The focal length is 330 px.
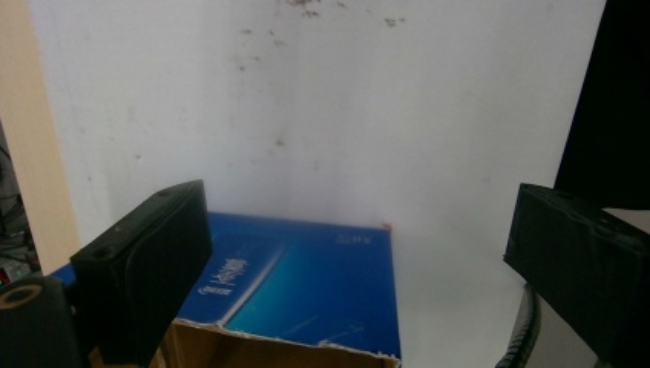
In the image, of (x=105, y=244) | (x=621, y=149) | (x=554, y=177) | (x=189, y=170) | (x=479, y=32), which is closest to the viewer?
(x=105, y=244)

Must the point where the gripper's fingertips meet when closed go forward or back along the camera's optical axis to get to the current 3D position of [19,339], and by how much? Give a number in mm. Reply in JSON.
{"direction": "back", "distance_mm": 62}

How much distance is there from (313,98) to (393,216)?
0.450 ft

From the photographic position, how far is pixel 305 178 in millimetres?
329

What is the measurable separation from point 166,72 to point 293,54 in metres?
0.12

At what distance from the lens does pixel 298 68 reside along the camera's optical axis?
297mm

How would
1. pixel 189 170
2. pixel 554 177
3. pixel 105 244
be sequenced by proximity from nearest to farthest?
pixel 105 244 < pixel 554 177 < pixel 189 170

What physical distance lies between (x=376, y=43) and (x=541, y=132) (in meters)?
0.16

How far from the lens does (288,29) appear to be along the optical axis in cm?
28.8

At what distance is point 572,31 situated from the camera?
262 mm

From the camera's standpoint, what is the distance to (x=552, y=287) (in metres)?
0.08

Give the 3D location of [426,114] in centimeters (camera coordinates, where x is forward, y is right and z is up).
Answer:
(29.5, 9.0, 6.2)

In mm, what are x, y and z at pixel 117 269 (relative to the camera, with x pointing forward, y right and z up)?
(62, -39, -16)

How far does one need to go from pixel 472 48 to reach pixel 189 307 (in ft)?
0.95

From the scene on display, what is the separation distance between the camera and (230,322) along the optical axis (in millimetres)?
200

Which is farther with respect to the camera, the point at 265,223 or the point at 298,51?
the point at 265,223

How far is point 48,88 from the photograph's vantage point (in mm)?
334

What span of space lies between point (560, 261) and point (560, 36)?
10.46 inches

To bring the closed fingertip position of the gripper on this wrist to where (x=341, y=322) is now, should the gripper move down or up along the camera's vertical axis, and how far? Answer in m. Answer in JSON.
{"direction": "down", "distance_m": 0.079}

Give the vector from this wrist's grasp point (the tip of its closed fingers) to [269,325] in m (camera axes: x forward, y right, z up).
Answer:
(0.087, -0.044, -0.078)

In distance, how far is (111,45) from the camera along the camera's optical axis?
1.023ft

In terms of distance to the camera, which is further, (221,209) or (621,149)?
(621,149)

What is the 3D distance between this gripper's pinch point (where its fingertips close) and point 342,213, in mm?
223

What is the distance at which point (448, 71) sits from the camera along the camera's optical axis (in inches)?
11.10

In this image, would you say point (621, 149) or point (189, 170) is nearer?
point (189, 170)

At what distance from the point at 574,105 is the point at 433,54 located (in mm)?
126

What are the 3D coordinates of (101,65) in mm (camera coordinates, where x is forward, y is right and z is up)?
(319, -216, 115)
